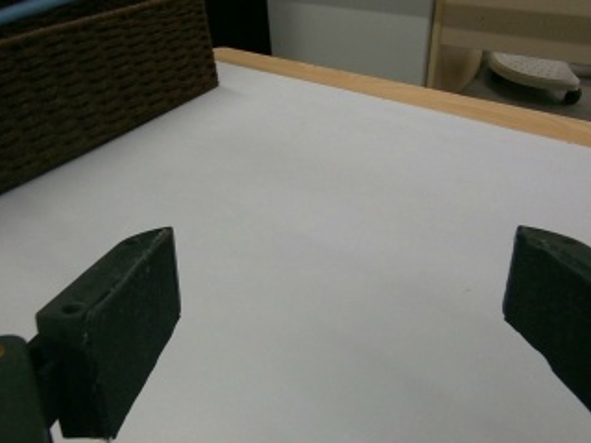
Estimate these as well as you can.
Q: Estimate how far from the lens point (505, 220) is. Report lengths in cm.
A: Looks like 30.1 cm.
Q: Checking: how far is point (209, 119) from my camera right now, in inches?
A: Maybe 18.8 in.
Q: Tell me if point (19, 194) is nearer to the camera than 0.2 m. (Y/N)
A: N.
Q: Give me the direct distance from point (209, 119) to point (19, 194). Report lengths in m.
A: About 0.209 m, straight-line.
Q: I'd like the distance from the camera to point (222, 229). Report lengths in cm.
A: Maybe 32.5 cm.
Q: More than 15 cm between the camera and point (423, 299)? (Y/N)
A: Y.
